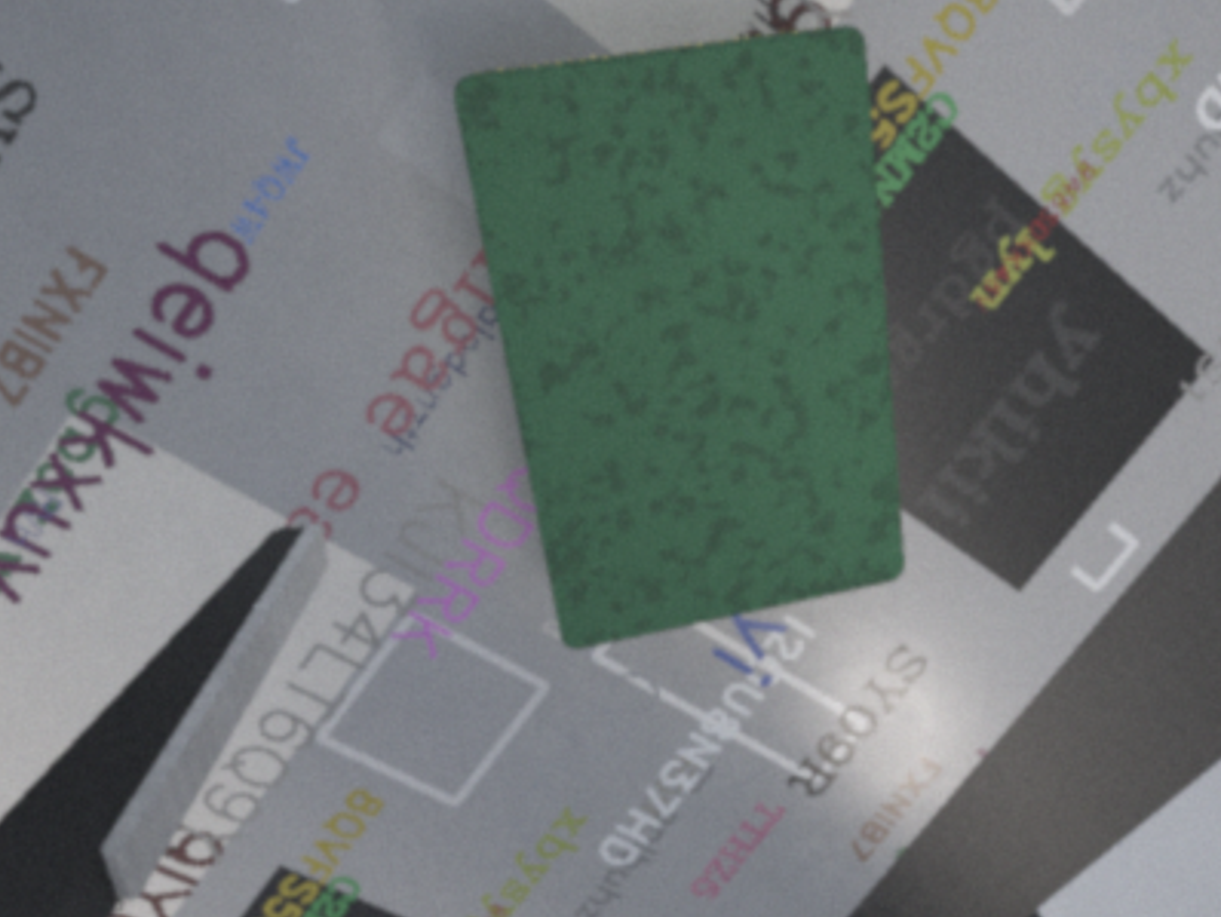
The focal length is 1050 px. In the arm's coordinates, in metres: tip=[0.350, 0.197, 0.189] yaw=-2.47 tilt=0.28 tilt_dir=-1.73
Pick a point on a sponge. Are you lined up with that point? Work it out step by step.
Sponge: pixel (691, 323)
Where the gripper would land: (674, 345)
Offset right in the picture ~ 0.002 m
Offset up in the picture ~ 0.005 m
Picture right, in the arm's axes = (cos(yaw), sin(yaw)) = (cos(-2.47), sin(-2.47)) = (-0.783, -0.622)
Picture up, in the arm's axes = (-sin(yaw), cos(yaw)) = (0.622, -0.783)
Move = offset right * picture right + offset up * picture up = 0.002 * (-0.783, -0.622) + 0.005 * (0.622, -0.783) = (0.002, -0.005) m
Goal = tip + move = (0.350, 0.197) + (0.002, -0.005) = (0.352, 0.192) m
Distance to move = sqrt(0.002**2 + (-0.005)**2) = 0.005 m
Lined up (within 0.02 m)? 0.005 < 0.02, so yes
